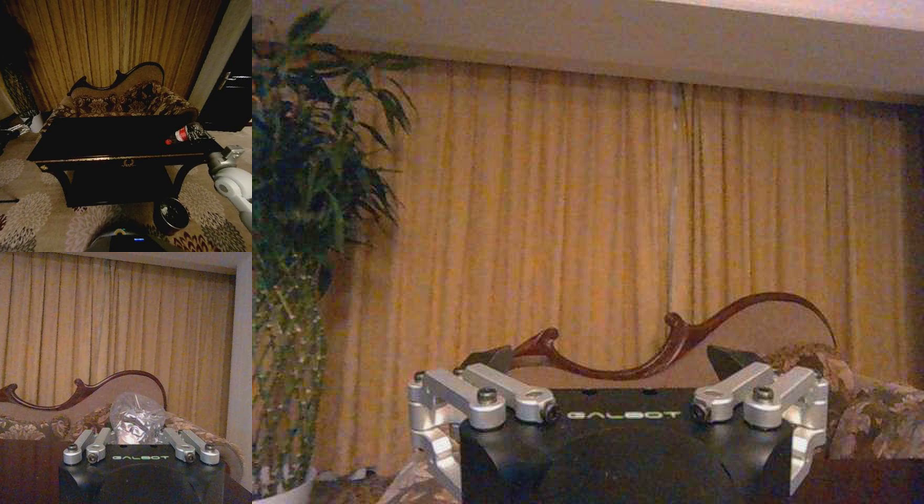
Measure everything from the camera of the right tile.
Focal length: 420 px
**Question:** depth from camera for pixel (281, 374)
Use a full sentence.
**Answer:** In camera coordinates, pixel (281, 374) has a depth of 1.565 m.

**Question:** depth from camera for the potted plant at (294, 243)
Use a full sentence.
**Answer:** In camera coordinates, the potted plant at (294, 243) has a depth of 1.528 m.

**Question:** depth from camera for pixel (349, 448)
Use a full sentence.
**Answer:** In camera coordinates, pixel (349, 448) has a depth of 2.138 m.

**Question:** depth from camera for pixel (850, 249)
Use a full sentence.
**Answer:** In camera coordinates, pixel (850, 249) has a depth of 2.589 m.

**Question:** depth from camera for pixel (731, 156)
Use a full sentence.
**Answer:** In camera coordinates, pixel (731, 156) has a depth of 2.547 m.

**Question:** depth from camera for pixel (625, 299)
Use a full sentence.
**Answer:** In camera coordinates, pixel (625, 299) has a depth of 2.387 m.

